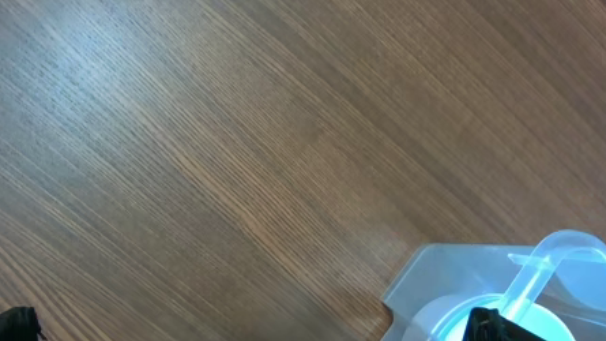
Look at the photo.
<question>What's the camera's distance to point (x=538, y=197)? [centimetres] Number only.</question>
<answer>41.1</answer>
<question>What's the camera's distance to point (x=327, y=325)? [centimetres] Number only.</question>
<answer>34.9</answer>
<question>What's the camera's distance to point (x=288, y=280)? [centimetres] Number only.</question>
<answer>34.2</answer>
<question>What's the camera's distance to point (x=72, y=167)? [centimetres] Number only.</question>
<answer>29.8</answer>
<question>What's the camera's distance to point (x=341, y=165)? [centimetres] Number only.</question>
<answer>35.8</answer>
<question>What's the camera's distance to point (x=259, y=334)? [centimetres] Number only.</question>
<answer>33.3</answer>
